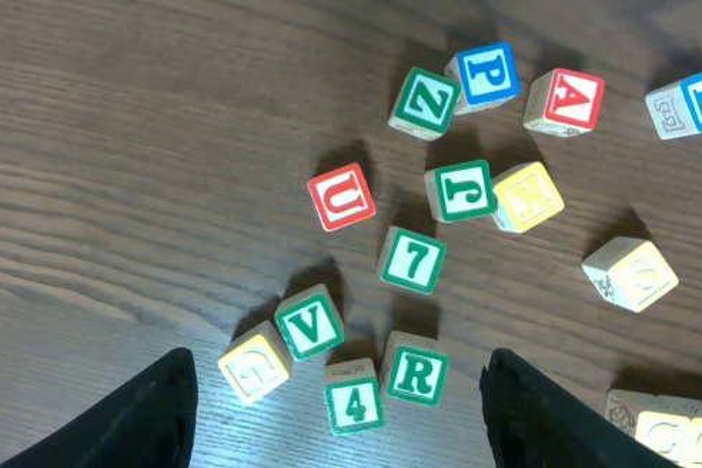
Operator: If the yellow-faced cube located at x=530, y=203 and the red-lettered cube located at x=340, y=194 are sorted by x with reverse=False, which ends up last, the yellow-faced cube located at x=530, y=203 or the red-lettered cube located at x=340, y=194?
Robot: The yellow-faced cube.
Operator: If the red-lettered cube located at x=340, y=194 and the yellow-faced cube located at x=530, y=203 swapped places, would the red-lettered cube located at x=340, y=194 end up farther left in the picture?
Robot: No.
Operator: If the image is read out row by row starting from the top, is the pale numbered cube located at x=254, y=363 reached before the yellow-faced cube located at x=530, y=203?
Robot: No.
